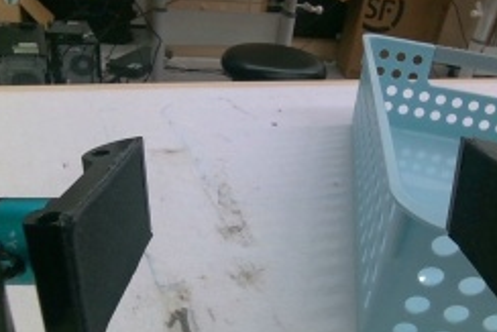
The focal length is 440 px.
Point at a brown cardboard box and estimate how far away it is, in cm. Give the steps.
Position in the image: (402, 11)
Edges: (349, 14), (438, 36)
Size in the image = √((438 - 349)² + (36 - 14)²) = 92 px
True size ≈ 56.0 cm
Distance from the camera = focal length · true size / size in the image = 440 · 56.0 / 92 = 267.8 cm
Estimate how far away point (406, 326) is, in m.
0.178
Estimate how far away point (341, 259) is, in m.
0.249
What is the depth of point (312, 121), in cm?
41.8
